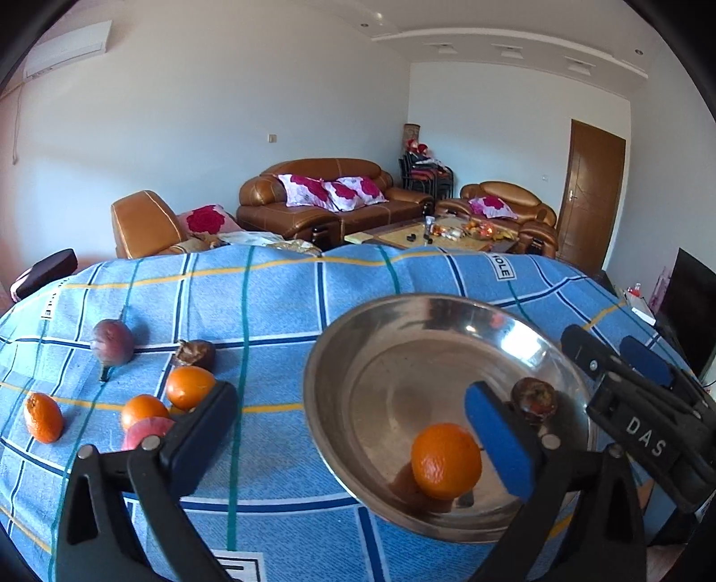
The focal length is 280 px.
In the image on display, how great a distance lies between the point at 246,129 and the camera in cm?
207.5

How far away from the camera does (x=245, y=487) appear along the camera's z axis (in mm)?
136

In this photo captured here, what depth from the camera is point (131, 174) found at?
1477 millimetres

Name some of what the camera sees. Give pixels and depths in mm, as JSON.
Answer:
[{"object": "steel bowl", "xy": [528, 341], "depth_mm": 229}]

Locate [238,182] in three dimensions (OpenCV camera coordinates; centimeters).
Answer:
(-106.8, -117.8, 227.3)

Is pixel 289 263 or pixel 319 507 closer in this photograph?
pixel 319 507

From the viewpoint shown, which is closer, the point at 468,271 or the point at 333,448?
the point at 333,448

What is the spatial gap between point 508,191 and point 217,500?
153.21 inches

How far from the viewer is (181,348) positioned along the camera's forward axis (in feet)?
0.701

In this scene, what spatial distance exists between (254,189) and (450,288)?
237.9cm

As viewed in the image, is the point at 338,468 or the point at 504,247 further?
the point at 504,247

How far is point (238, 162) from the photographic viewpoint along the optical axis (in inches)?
85.90

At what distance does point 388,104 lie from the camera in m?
3.226

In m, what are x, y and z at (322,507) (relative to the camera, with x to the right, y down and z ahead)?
(-0.016, 0.120, 0.130)

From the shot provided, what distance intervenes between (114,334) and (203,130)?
2.466 meters

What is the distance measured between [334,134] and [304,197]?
1.348 metres

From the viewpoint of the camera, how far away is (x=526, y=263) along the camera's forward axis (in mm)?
330

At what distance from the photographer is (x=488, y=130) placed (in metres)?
2.985
